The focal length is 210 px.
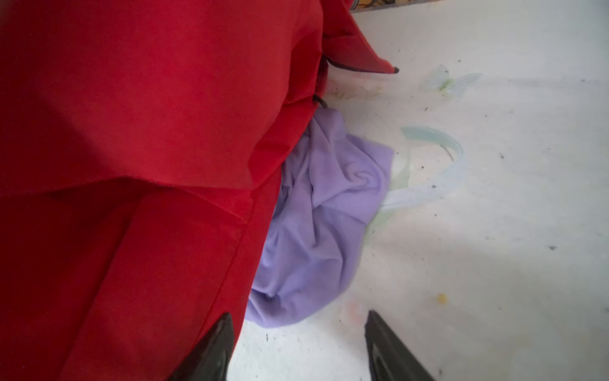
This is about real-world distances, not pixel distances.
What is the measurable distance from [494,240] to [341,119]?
0.495ft

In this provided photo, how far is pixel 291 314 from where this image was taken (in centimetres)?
16.3

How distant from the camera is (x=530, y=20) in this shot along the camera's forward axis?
0.207m

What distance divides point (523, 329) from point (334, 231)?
0.121 m

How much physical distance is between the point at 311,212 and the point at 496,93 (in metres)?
0.193

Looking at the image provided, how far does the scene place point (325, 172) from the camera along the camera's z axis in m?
0.172

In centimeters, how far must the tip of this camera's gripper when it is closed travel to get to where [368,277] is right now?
8.9

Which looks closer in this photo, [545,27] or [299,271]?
[299,271]

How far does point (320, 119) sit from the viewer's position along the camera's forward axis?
0.676 ft

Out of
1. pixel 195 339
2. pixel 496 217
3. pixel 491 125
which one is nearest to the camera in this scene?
pixel 195 339

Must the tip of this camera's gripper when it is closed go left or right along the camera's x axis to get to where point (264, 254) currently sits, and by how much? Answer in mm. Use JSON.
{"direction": "left", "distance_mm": 28}

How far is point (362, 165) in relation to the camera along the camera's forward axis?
7.25 inches

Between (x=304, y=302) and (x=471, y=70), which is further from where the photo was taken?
(x=471, y=70)

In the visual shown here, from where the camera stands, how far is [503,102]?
0.599 ft

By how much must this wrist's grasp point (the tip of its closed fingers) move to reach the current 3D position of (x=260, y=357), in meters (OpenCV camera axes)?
(-0.029, 0.066, 0.075)

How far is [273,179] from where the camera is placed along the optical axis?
167 mm

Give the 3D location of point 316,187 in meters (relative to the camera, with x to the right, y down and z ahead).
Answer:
(0.014, -0.010, 0.171)

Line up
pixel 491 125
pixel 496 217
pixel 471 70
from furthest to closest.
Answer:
pixel 471 70
pixel 491 125
pixel 496 217

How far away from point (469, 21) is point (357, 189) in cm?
23.2

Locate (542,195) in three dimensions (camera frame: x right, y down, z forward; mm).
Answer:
(167, -4, 145)

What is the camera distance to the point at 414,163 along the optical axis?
0.189 metres

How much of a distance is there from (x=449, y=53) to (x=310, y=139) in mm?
181

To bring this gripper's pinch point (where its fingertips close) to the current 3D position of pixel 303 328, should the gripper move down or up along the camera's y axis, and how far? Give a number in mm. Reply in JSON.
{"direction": "down", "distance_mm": 42}

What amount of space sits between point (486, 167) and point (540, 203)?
1.50 inches

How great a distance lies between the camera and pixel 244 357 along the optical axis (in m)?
0.174

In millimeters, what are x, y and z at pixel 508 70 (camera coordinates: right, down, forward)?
(190, -112, 193)

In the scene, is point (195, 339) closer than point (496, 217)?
Yes
